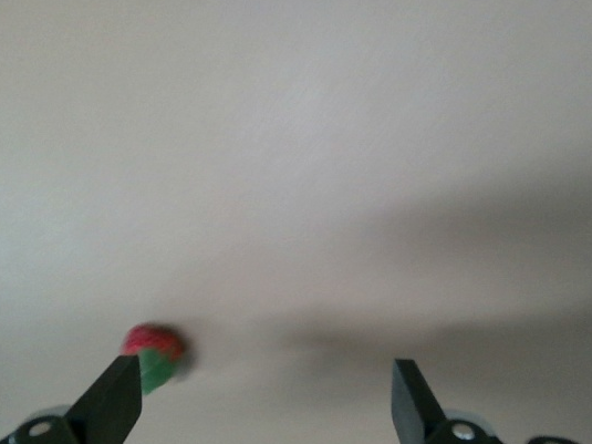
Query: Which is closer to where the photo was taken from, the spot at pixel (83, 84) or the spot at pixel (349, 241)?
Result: The spot at pixel (349, 241)
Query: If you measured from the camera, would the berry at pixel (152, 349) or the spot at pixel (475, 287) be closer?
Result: The spot at pixel (475, 287)
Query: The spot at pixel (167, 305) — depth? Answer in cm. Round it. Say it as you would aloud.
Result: Twenty-four centimetres
